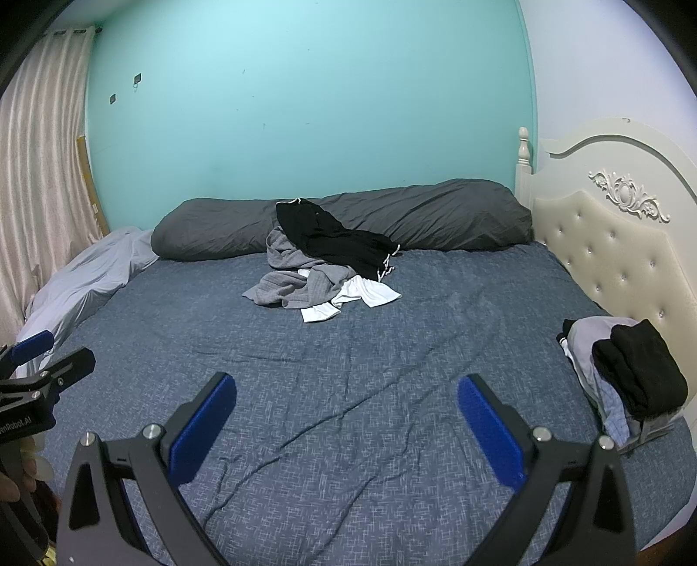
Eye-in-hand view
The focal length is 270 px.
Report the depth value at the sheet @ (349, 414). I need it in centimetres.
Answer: 50.3 cm.
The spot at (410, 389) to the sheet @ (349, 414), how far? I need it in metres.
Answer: 0.143 m.
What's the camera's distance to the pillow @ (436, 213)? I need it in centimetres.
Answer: 104.8 cm.
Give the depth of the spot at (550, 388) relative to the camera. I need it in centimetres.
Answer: 46.4 cm.
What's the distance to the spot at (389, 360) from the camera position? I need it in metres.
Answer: 0.620 m.
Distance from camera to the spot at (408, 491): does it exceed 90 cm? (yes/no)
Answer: No.
